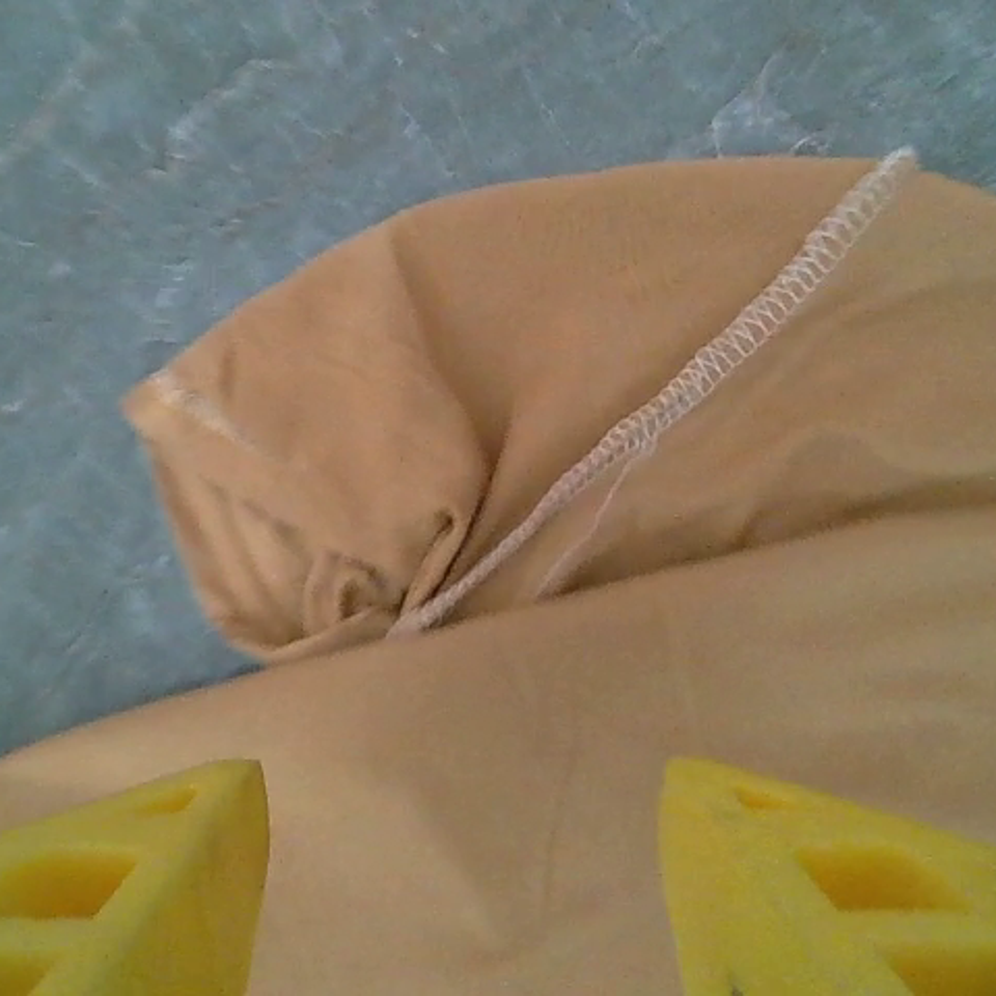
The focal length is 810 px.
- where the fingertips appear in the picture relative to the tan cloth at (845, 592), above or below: Below
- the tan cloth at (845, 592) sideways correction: Right by 7.3 centimeters
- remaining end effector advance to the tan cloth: 6.1 centimeters
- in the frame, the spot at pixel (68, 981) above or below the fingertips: Below
